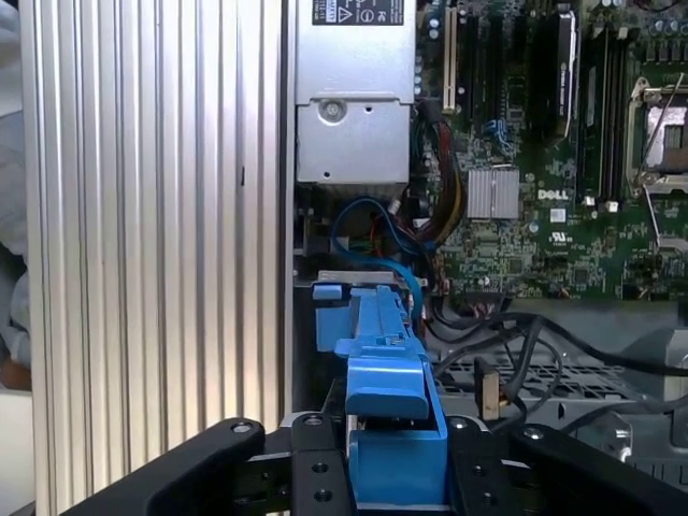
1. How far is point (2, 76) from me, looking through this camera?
581 mm
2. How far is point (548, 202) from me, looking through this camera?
372 mm
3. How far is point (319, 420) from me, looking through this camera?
115 mm
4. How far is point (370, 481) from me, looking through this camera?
103 mm
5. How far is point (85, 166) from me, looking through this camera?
409 mm
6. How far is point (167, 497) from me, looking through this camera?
83 mm
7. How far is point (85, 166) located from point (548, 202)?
436 mm
